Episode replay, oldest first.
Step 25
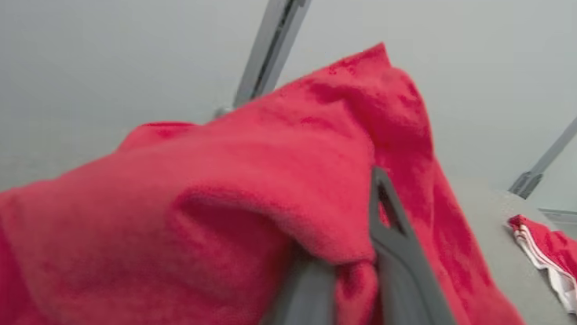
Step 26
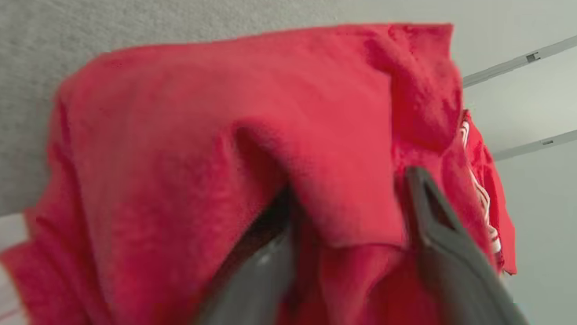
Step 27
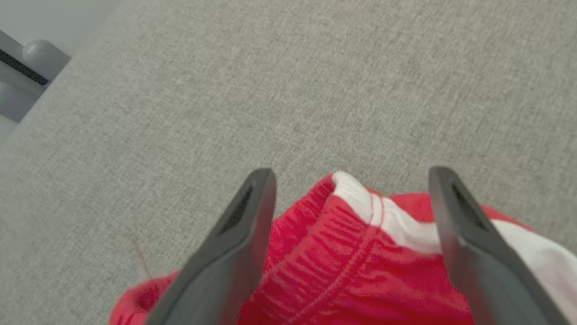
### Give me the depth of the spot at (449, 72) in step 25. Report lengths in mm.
820 mm.

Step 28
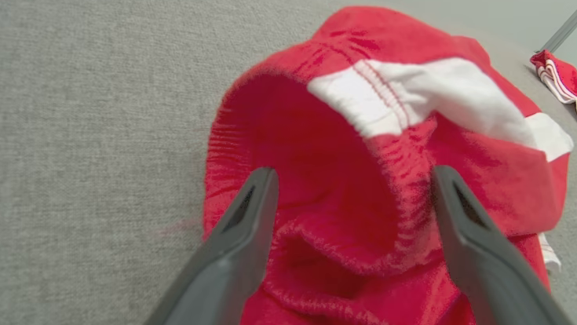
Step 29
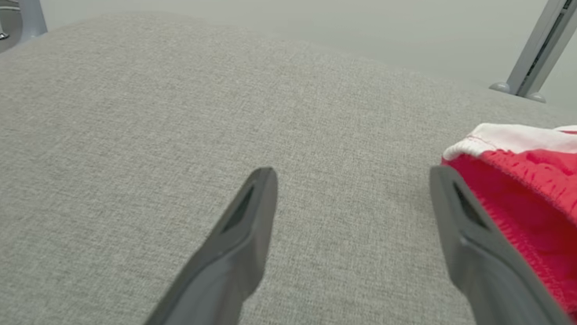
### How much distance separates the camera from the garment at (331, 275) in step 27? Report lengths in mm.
112 mm.

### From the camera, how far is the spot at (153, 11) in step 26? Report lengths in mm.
142 mm.

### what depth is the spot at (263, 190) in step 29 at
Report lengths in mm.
97 mm.

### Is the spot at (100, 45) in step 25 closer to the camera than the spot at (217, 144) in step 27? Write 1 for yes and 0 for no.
0

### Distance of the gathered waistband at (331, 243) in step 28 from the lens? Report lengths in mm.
117 mm.

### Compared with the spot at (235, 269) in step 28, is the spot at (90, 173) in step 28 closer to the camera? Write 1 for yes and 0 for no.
0

